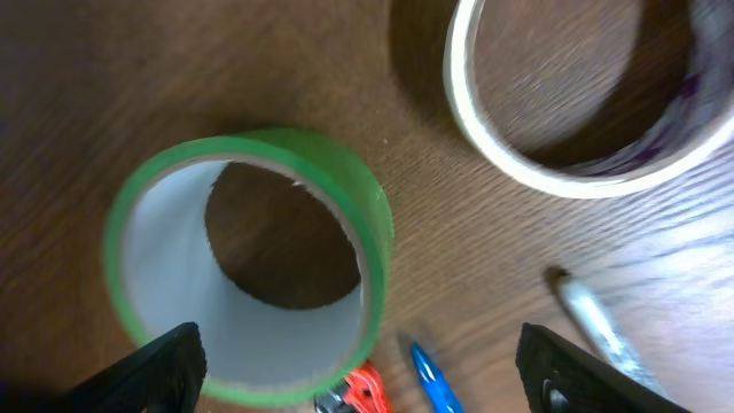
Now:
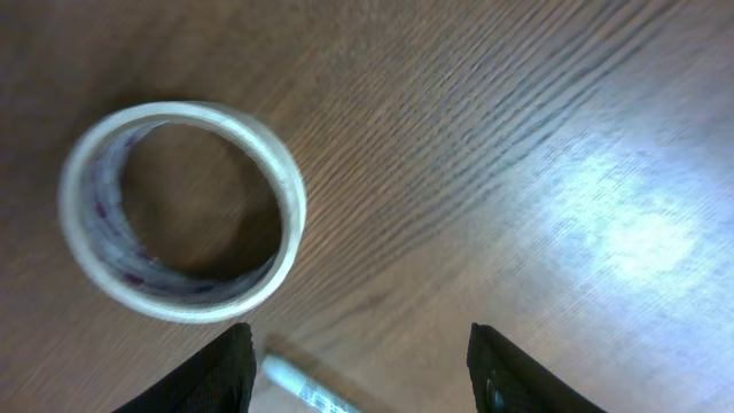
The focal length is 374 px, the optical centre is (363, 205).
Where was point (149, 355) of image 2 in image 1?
[419, 245]
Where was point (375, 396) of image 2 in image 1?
[676, 365]
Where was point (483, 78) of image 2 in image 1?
out of view
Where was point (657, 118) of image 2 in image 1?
out of view
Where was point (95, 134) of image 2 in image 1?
out of view
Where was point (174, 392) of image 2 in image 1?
on the gripper
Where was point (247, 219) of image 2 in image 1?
[617, 88]
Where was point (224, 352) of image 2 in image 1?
on the gripper
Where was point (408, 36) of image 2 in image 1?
out of view
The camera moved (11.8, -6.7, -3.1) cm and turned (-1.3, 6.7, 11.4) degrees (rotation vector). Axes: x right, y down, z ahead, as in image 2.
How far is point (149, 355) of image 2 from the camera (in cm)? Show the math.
Match in image 1: (419, 245)
Lens distortion: small
Without the rotation = (419, 245) rotated by (1.3, -6.7, -11.4) degrees = (381, 229)
Shift in x = 381 - 149 = 232 px
Pixels from centre = 381 - 363 = 18 px
Depth = (focal length * move right - pixels from centre * move ahead) / shift = (374 * 11.8 - 18 * (-3.1)) / 232 = (4413.2 - (-55.8)) / 232 = 4469 / 232 = 19.3 cm
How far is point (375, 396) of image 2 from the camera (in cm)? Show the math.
Match in image 1: (676, 365)
Lens distortion: small
Without the rotation = (676, 365) rotated by (1.3, -6.7, -11.4) degrees = (628, 287)
Shift in x = 628 - 375 = 253 px
Pixels from centre = 628 - 363 = 265 px
Depth = (focal length * move right - pixels from centre * move ahead) / shift = (374 * 11.8 - 265 * (-3.1)) / 253 = (4413.2 - (-821.5)) / 253 = 5234.7 / 253 = 20.7 cm
